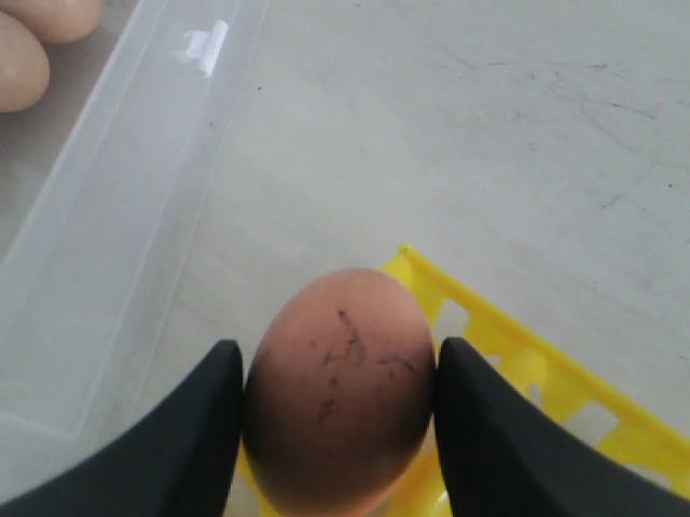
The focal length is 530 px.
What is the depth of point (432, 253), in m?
0.202
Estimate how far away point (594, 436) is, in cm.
15.7
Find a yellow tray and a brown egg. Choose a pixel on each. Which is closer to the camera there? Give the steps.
Yellow tray: at (638, 442), depth ≈ 14.9 cm
Brown egg: at (341, 379), depth ≈ 10.1 cm
Comparison: 10.1 < 14.9
Closer: brown egg
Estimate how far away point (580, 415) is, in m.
0.160
